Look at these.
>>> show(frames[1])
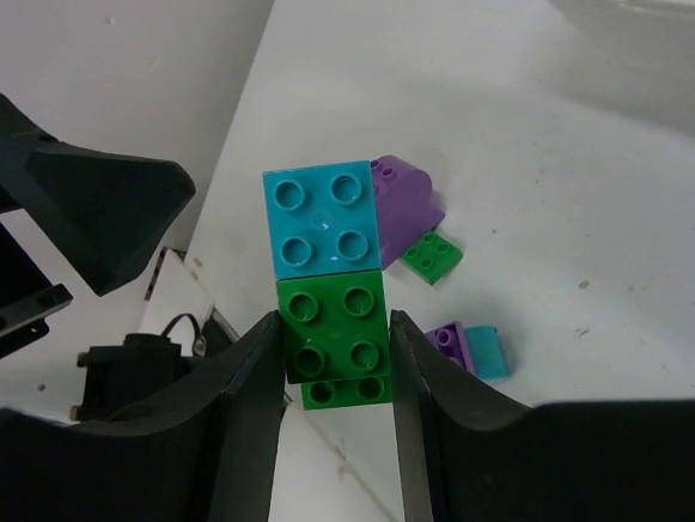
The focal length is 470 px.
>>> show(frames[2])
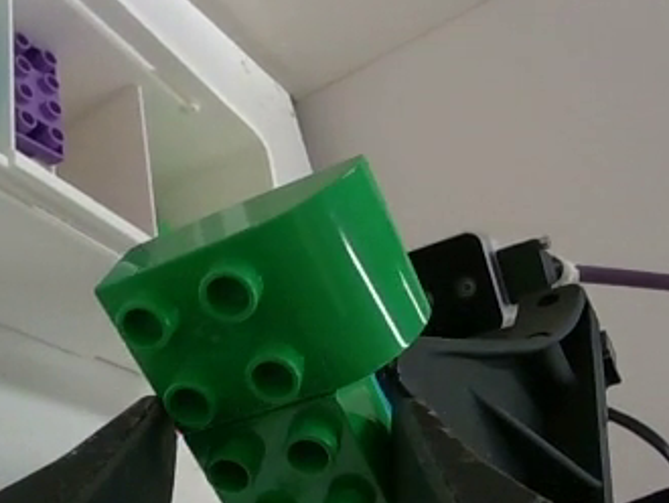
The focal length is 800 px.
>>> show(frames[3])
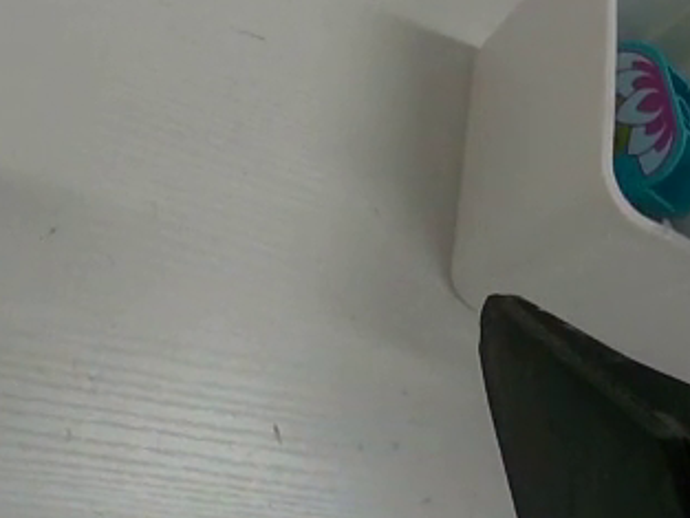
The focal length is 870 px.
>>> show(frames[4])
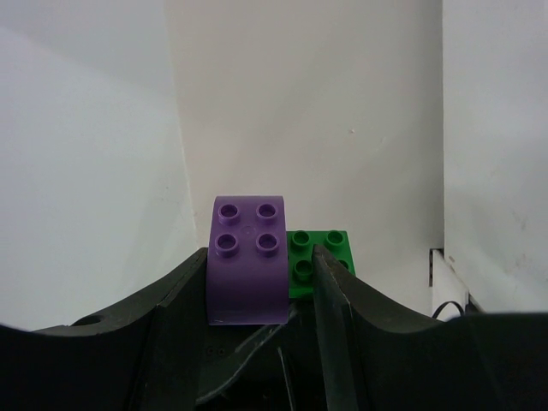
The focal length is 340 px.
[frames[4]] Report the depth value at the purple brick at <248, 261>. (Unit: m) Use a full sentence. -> The z-distance from the camera to the purple brick at <248, 261> is 0.129 m.
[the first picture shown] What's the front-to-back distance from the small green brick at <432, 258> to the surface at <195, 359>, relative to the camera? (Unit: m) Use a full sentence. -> The distance from the camera to the surface at <195, 359> exceeds that to the small green brick at <432, 258> by 0.152 m.
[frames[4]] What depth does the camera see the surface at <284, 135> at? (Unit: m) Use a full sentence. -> The camera sees the surface at <284, 135> at a depth of 0.732 m.
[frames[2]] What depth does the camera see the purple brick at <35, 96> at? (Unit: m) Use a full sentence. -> From the look of it, the purple brick at <35, 96> is 0.359 m from the camera.
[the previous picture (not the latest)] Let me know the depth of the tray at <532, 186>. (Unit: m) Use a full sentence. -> The distance from the camera to the tray at <532, 186> is 0.286 m.
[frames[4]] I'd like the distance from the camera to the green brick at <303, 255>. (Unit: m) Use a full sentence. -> From the look of it, the green brick at <303, 255> is 0.149 m from the camera.
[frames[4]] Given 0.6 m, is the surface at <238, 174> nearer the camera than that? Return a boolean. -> False
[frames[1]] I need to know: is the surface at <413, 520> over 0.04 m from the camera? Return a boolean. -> True
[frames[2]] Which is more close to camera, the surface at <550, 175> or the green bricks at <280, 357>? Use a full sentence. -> The surface at <550, 175> and the green bricks at <280, 357> differ in depth, and the closer of them is the green bricks at <280, 357>.
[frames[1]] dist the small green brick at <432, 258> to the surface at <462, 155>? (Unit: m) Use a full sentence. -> The distance from the small green brick at <432, 258> to the surface at <462, 155> is 0.082 m.
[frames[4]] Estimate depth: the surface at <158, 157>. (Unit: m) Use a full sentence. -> Along the camera's viewing axis, the surface at <158, 157> is 0.824 m out.
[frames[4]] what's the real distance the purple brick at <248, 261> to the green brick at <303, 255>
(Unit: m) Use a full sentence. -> A string stretched from the purple brick at <248, 261> to the green brick at <303, 255> would measure 0.031 m.
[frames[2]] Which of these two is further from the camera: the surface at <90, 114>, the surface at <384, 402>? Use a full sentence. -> Between the surface at <384, 402> and the surface at <90, 114>, the one that lies farther from the camera is the surface at <90, 114>.
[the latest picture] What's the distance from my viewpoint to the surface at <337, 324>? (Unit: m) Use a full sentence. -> Seen from the camera, the surface at <337, 324> lies at a depth of 0.083 m.
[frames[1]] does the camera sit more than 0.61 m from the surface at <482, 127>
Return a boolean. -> False
